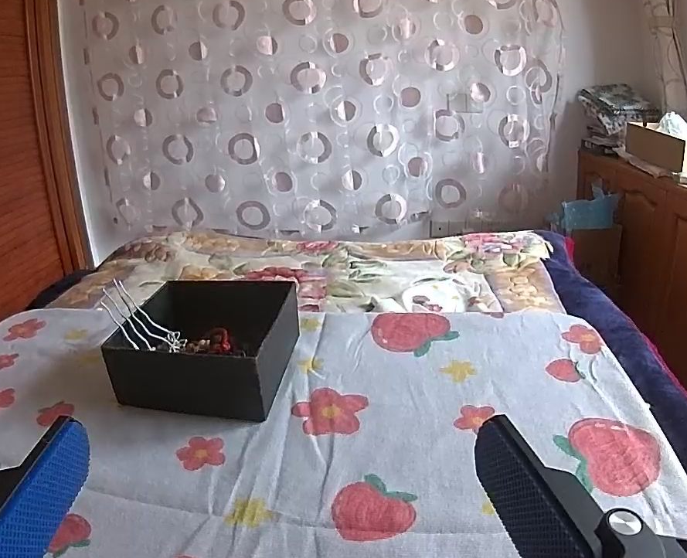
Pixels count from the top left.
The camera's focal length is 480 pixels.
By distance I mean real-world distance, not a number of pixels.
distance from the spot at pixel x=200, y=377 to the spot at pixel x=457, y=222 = 2032 millimetres
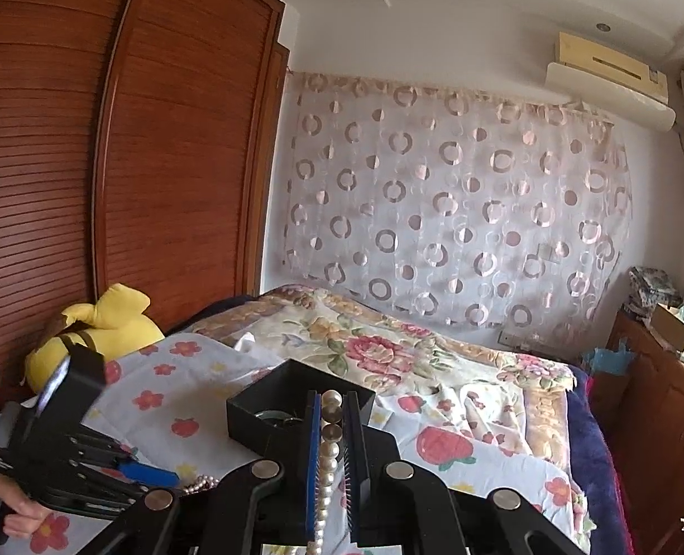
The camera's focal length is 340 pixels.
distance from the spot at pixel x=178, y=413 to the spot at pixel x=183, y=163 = 941 millimetres
